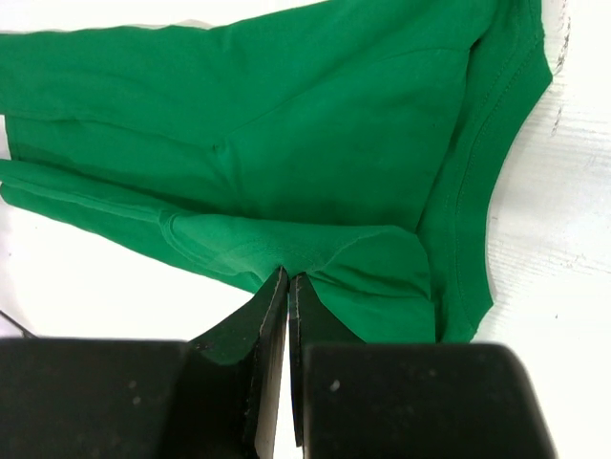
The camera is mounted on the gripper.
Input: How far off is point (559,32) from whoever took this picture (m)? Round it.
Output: 0.19 m
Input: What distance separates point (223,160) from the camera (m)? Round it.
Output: 0.31 m
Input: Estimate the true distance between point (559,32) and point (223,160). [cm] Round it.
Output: 24 cm
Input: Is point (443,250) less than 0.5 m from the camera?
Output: yes
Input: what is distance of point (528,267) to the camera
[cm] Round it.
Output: 22 cm
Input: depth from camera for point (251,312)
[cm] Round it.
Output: 10 cm
